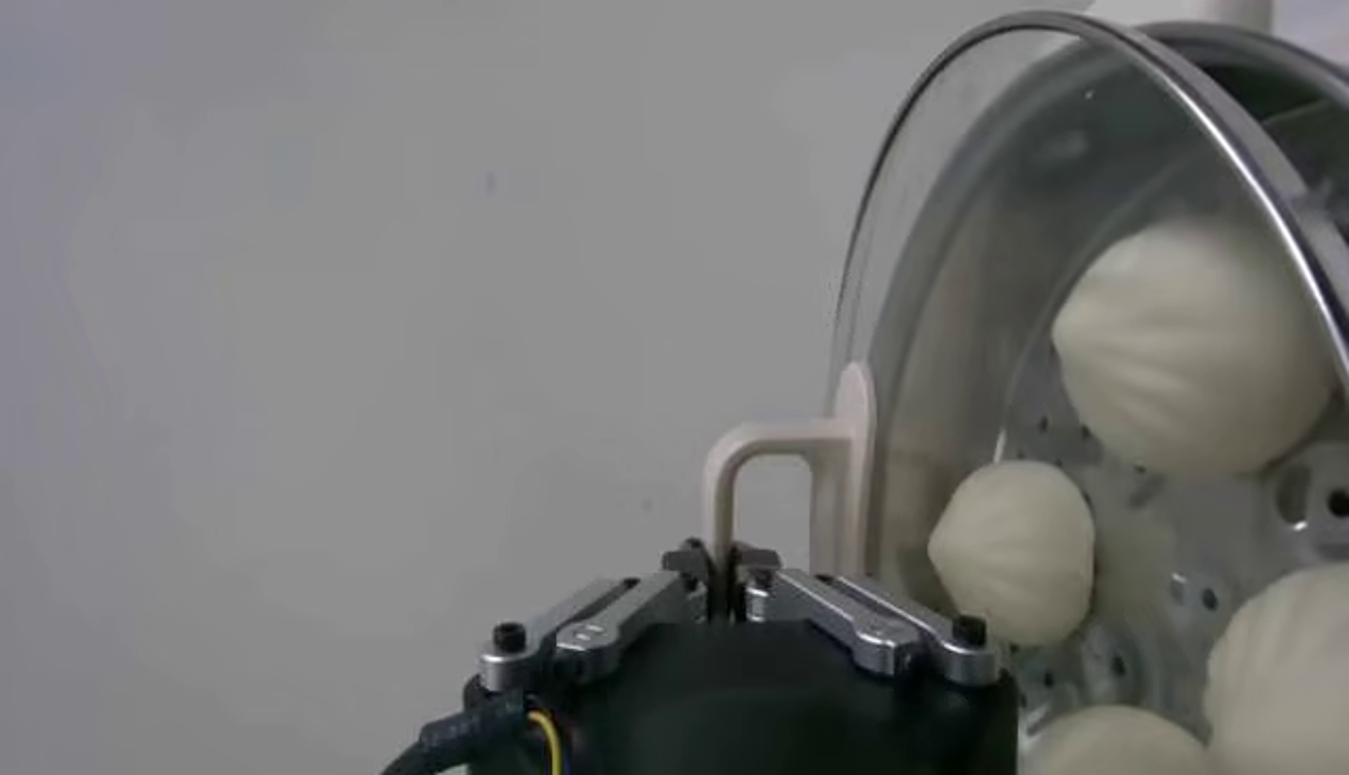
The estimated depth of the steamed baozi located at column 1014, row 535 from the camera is 27.3 centimetres.
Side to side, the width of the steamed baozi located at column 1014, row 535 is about 6.2 centimetres.
